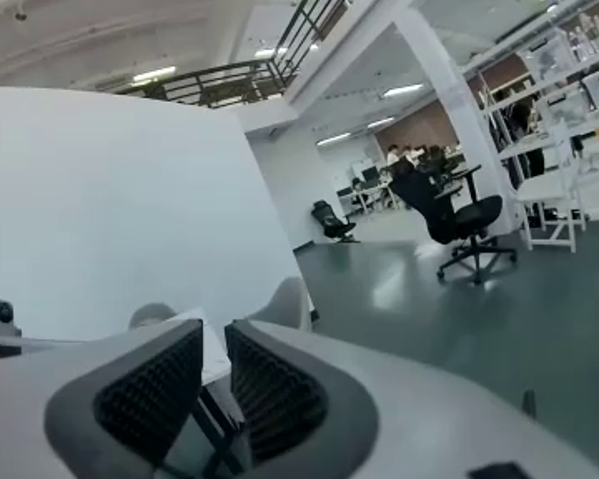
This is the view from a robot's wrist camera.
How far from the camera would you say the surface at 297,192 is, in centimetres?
Looks like 536.3 centimetres.
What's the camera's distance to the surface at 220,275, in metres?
Close to 1.857 metres.
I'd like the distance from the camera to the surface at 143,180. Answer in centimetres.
The camera is 157.1 centimetres from the surface at 143,180.
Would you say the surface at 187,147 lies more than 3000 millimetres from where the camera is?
no
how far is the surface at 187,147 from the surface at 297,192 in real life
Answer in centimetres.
About 370.2 centimetres apart.
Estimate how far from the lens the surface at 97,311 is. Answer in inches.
That's 54.0 inches.
